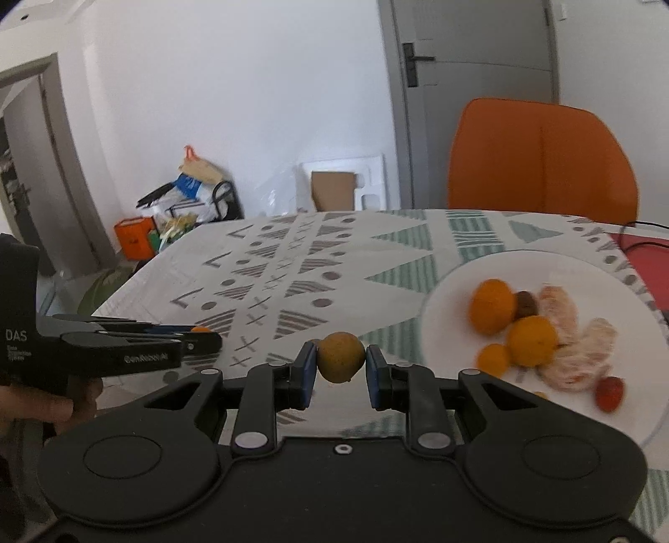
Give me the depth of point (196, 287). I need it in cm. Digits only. 35.9
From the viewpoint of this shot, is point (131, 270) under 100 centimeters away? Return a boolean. false
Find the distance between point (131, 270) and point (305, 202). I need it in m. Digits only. 1.612
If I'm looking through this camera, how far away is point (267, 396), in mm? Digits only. 76
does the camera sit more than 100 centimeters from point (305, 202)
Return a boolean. true
